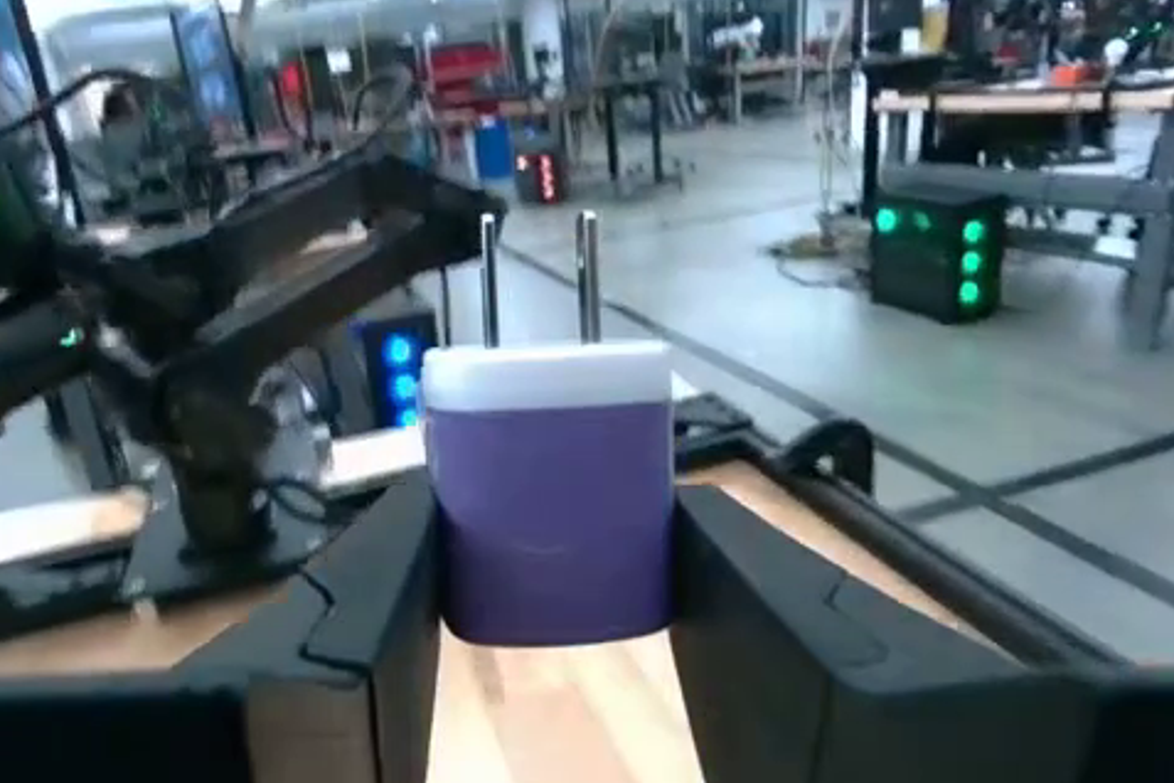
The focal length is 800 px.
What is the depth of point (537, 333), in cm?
357.0
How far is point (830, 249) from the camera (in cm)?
421.3
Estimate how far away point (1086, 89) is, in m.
2.66
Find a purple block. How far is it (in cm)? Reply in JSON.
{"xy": [550, 498], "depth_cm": 9.0}
